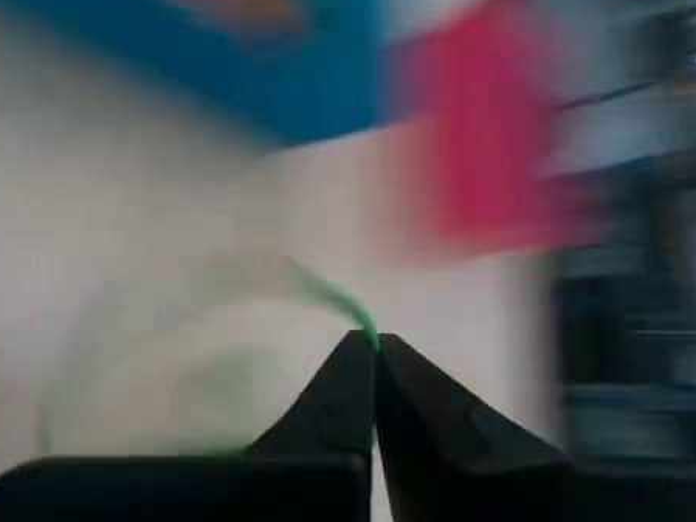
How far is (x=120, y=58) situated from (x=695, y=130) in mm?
2849

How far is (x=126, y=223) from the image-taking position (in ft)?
0.64

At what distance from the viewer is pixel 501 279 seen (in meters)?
0.45

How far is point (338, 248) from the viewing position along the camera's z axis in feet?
0.96

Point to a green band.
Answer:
(335, 299)

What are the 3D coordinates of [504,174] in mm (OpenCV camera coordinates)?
(101, -56, 330)

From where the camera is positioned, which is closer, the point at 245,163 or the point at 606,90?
the point at 245,163

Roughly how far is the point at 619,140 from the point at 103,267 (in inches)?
113.05

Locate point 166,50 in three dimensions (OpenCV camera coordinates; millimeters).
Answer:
(-73, -85, 199)

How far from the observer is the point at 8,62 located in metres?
0.17

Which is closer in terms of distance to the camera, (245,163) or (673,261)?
(245,163)

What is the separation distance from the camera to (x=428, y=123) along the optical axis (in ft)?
1.25

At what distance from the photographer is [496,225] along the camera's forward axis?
1.103ft

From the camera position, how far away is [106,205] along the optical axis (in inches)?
7.50

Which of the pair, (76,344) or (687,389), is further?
(687,389)

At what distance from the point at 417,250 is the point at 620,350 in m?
2.36

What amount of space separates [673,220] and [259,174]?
2663 millimetres

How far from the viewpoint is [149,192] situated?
206 mm
